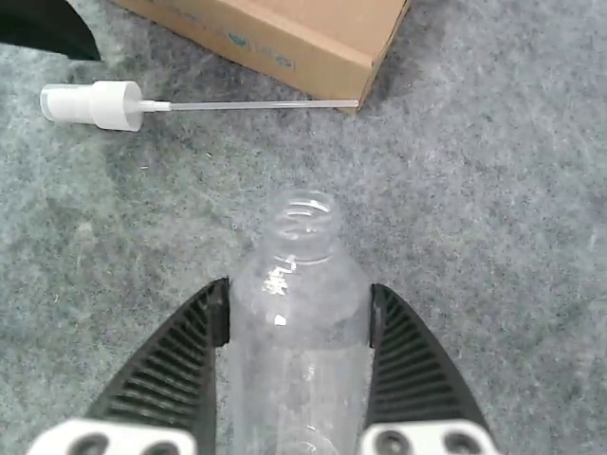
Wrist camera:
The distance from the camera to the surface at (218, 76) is 0.225 metres.
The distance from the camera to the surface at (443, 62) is 0.232 metres.
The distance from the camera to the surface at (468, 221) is 0.224 metres.
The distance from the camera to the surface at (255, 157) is 0.221 metres.
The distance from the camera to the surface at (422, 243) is 0.222 metres.
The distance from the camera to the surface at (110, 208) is 0.215 metres.
